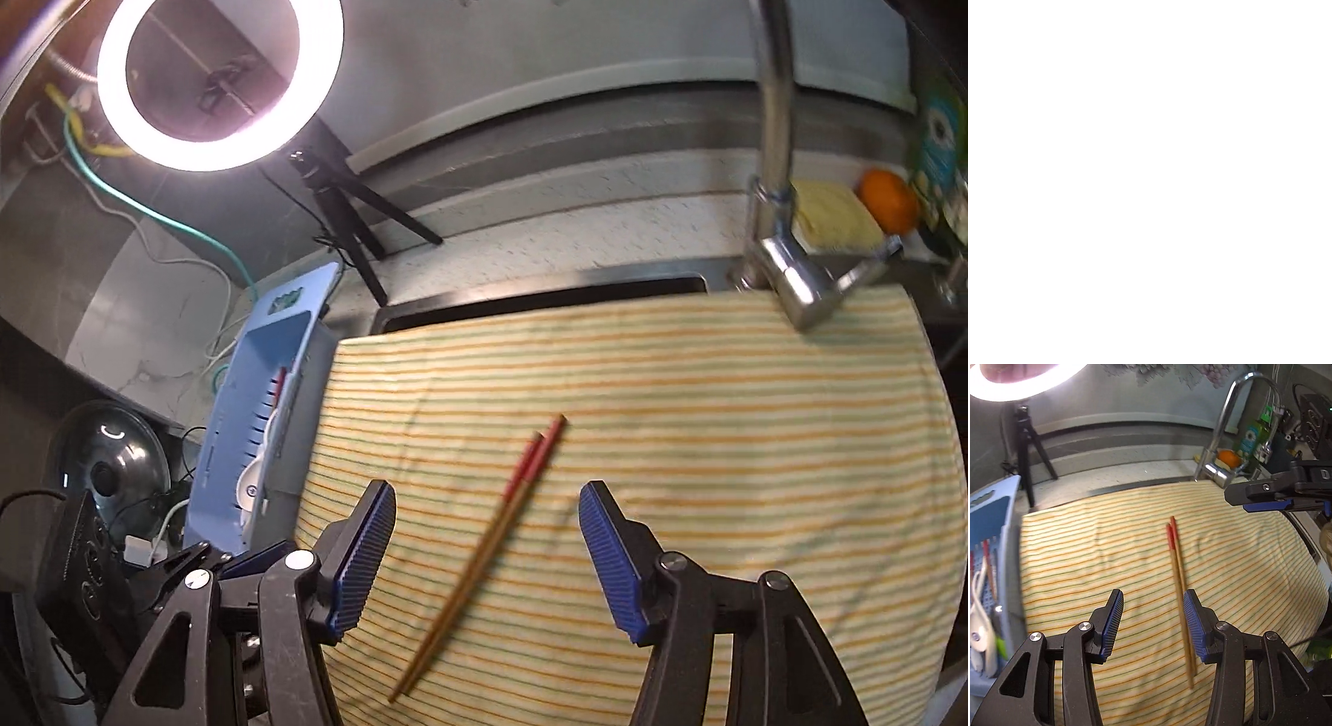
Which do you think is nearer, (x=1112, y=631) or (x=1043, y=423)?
(x=1112, y=631)

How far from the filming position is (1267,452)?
1.093 feet

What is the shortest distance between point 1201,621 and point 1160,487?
272mm

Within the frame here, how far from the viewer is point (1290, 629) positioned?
0.170m

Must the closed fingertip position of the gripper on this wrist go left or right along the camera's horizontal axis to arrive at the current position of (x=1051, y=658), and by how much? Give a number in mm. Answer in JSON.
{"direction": "left", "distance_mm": 50}

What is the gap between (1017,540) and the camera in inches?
7.67

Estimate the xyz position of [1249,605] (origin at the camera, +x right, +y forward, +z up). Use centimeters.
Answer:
(13.0, 19.0, -8.0)

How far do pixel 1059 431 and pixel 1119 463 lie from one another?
0.190 m

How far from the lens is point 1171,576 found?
0.207 metres

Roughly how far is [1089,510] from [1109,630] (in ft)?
0.697

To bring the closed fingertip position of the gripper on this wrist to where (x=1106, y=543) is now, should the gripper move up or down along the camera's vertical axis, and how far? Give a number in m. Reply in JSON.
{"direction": "up", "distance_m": 0.040}

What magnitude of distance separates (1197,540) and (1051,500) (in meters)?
0.293

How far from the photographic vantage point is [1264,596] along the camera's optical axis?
0.654 feet

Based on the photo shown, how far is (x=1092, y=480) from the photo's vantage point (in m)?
0.358

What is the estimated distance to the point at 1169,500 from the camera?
0.955ft

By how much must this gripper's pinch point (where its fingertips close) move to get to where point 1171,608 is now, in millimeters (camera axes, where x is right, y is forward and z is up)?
(21, 54, -33)

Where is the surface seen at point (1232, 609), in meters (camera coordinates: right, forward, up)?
(0.103, 0.188, -0.081)

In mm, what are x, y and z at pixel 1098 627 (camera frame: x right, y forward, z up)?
(-26, 75, -41)

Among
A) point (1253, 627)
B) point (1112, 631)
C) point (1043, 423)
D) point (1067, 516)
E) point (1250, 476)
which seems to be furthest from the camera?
point (1250, 476)

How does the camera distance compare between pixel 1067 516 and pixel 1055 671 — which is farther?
pixel 1067 516

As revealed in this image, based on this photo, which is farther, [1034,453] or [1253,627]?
[1034,453]

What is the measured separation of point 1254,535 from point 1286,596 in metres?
0.124

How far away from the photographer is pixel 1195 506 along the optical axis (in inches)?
11.30

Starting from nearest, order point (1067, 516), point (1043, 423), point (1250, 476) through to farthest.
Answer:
1. point (1067, 516)
2. point (1043, 423)
3. point (1250, 476)

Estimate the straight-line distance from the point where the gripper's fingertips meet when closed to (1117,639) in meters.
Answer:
0.074

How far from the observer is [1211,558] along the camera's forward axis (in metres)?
0.229

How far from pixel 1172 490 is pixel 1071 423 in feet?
1.018
